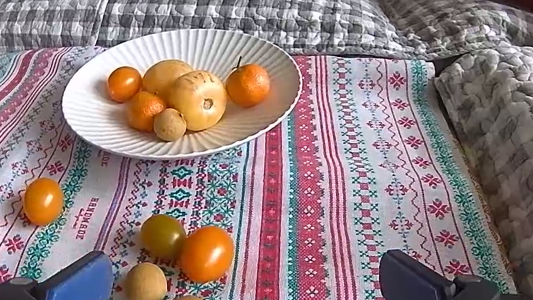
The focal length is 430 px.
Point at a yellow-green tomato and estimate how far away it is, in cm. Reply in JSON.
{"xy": [162, 236], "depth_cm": 26.8}
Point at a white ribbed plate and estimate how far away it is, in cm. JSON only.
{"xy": [87, 121], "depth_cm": 34.7}
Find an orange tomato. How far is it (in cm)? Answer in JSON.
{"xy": [43, 200], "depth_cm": 29.0}
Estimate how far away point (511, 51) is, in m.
0.382
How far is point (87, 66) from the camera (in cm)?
40.2
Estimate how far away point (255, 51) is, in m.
0.428
